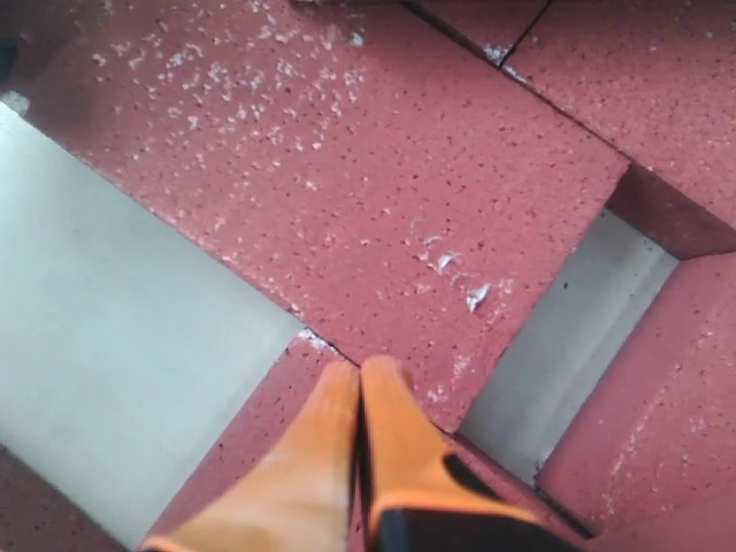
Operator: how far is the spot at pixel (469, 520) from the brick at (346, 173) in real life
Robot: 6.1 inches
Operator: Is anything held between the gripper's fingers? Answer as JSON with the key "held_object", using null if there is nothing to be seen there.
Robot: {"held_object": null}
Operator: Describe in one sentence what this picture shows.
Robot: A close view past two orange gripper fingers shows speckled, scuffed red block-like pieces with pale, smooth surfaces visible in the gaps between them.
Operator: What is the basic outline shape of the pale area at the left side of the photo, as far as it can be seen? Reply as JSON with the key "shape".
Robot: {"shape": "rectangle"}
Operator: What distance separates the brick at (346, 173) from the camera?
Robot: 8.1 inches
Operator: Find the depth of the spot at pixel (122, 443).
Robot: 9.6 inches
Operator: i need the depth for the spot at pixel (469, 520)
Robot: 2.6 inches
